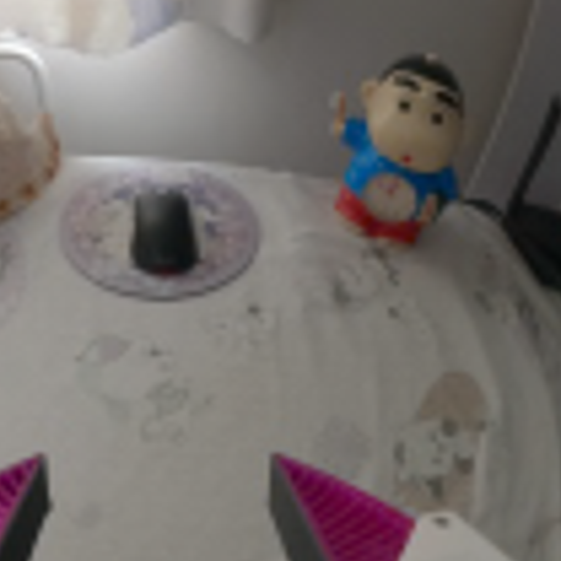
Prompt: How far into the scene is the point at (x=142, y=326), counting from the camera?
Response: ~0.42 m

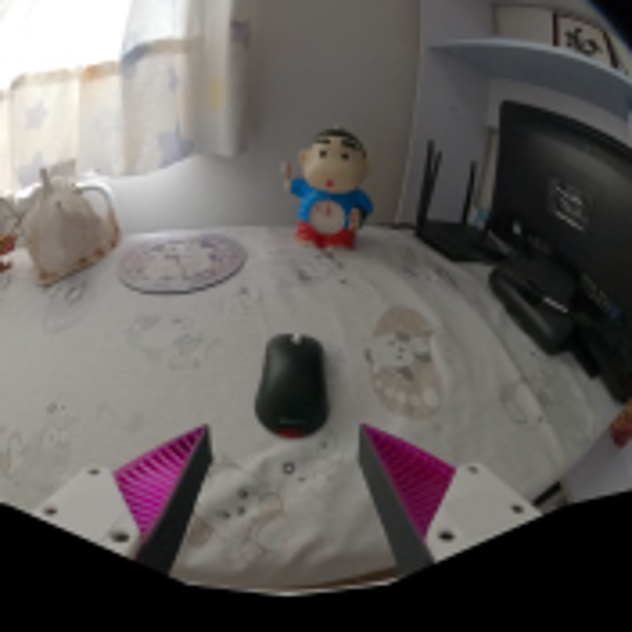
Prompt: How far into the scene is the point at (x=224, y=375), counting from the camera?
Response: ~0.31 m

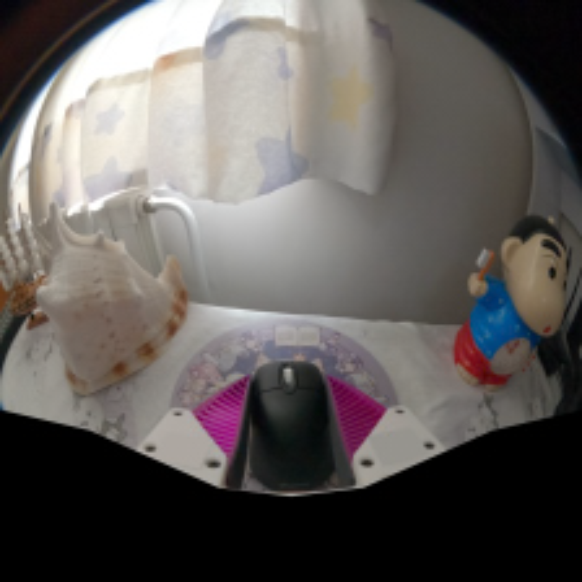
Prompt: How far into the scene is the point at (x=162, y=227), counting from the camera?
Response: ~0.49 m

